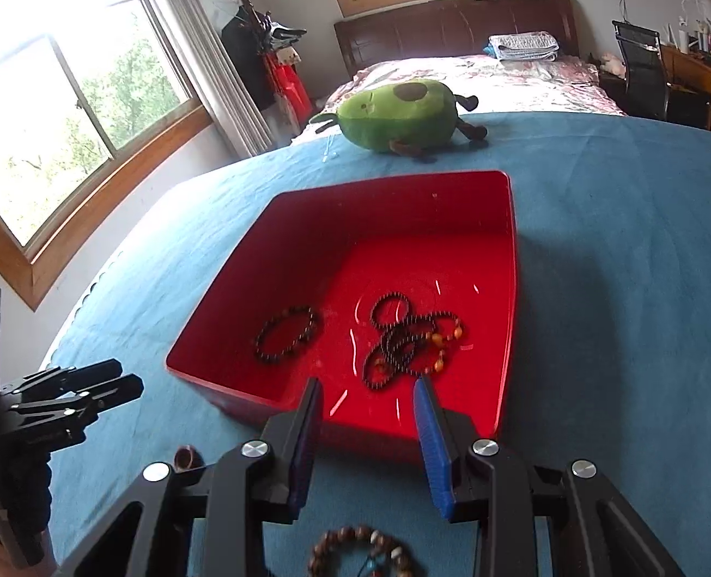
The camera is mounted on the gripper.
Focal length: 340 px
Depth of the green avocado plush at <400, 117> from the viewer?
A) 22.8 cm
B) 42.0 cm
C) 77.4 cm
B
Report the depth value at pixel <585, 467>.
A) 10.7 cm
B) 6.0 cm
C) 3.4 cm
B
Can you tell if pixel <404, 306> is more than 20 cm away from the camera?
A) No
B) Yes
B
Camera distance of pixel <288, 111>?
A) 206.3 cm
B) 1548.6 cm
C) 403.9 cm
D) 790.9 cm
A
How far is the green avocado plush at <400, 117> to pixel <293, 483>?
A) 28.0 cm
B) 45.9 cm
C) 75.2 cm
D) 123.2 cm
B
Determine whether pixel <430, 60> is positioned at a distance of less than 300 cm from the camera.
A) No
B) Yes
B
